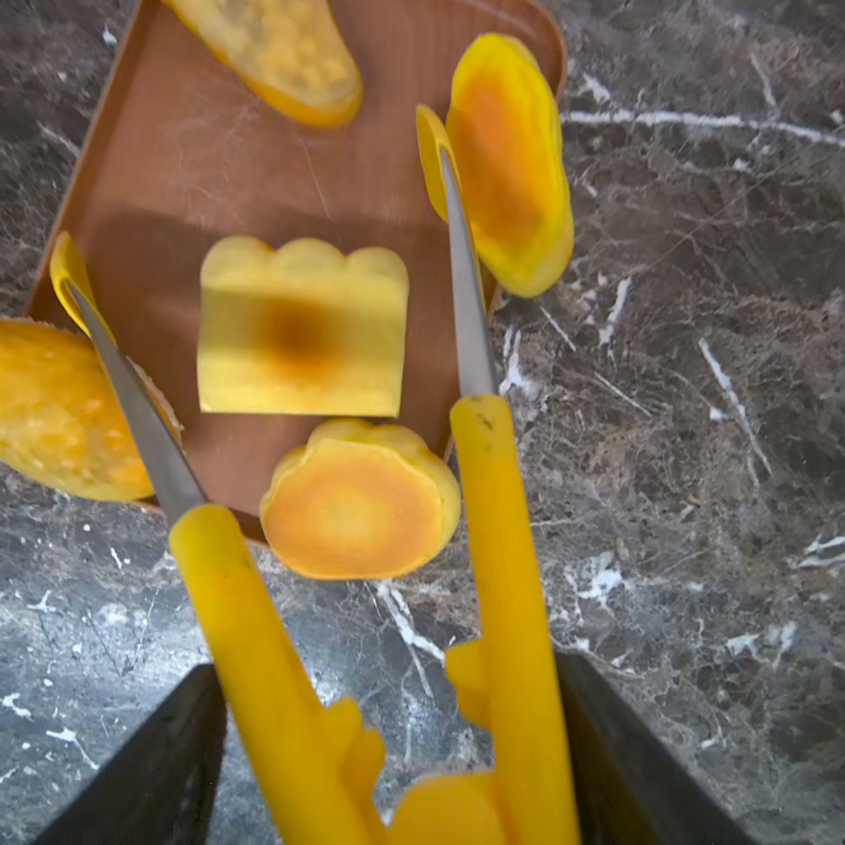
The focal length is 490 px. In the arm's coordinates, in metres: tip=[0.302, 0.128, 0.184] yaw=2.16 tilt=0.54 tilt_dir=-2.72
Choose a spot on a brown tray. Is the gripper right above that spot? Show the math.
Brown tray: pixel (193, 169)
Spot straight below the gripper: (365, 550)
Offset right in the image ≈ -0.091 m
Offset up in the image ≈ 0.175 m
Image right, in the arm's axes = (cos(yaw), sin(yaw)) = (cos(2.16), sin(2.16)) = (-0.556, 0.831)
Image up, in the arm's axes = (-sin(yaw), cos(yaw)) = (-0.831, -0.556)
Move = offset right × image right + offset up × image up = -0.091 × (-0.556, 0.831) + 0.175 × (-0.831, -0.556) = (-0.095, -0.173) m
Goal = tip + move = (0.302, 0.128) + (-0.095, -0.173) = (0.207, -0.045) m
Distance to move = √((-0.095)² + (-0.173)²) = 0.197 m
Lined up (within 0.02 m)? 0.197 ≥ 0.02, so no
